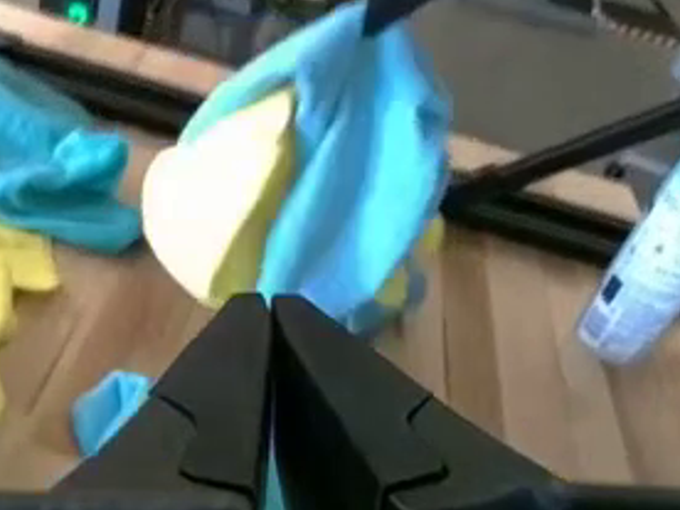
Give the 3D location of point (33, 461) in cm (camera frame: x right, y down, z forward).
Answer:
(-17.8, 12.1, 45.1)

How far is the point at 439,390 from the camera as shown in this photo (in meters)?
0.607

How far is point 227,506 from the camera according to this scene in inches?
1.41

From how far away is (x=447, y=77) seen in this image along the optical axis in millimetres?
3275

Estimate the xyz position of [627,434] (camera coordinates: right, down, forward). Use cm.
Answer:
(20.5, 12.9, 63.5)

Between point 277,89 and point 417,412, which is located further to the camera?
point 277,89

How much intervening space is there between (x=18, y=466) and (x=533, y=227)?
53.1cm

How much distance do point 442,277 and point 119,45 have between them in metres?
0.453

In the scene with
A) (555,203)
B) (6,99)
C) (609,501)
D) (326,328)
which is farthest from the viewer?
(555,203)

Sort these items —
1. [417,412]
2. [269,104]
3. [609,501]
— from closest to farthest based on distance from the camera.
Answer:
[609,501]
[417,412]
[269,104]

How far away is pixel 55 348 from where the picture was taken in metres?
0.519

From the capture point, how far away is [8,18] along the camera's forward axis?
2.801ft

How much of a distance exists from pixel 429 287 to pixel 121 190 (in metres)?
0.276

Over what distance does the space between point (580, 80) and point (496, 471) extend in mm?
3821

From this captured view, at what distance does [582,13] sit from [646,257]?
13.385ft

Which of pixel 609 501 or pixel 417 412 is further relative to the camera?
pixel 417 412

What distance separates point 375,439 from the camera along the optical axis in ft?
0.227

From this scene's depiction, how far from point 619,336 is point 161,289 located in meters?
0.363

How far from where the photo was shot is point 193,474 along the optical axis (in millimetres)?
61

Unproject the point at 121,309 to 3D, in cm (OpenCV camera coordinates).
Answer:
(-15.8, 3.9, 56.5)

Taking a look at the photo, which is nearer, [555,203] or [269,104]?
[269,104]

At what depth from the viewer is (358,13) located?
46.3 centimetres

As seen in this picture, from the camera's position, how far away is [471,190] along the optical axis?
775 millimetres
